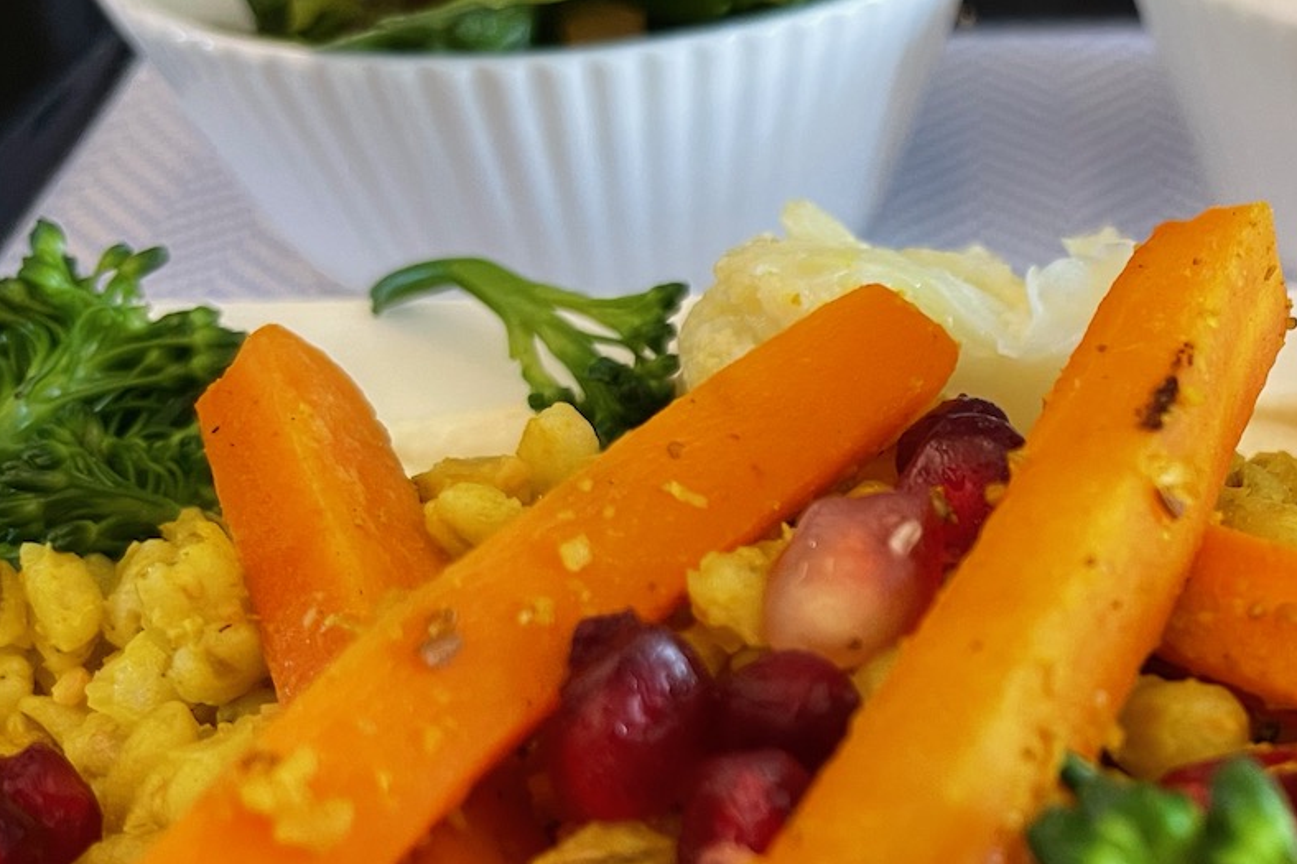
**Question:** Give the depth of the cauliflower floret at pixel (932, 282) relative to the camera.
A: 0.134 metres
B: 0.224 metres
C: 0.048 metres
D: 0.080 metres
**Answer:** B

**Question:** Which has the larger distance to the camera, pixel (185, 672) or pixel (703, 150)?
A: pixel (703, 150)
B: pixel (185, 672)
**Answer:** A

**Question:** Can you tell how far pixel (328, 89) is from the camera?
A: 0.281 metres
B: 0.554 metres
**Answer:** A

**Question:** Depth estimate for pixel (649, 0), please.
A: 0.176 metres
B: 0.298 metres
**Answer:** B

**Question:** Roughly how far is pixel (185, 672) from the cauliflower floret at pixel (932, 282) in the actual scene?
A: 0.032 metres
B: 0.140 metres
C: 0.067 metres
D: 0.015 metres
**Answer:** C

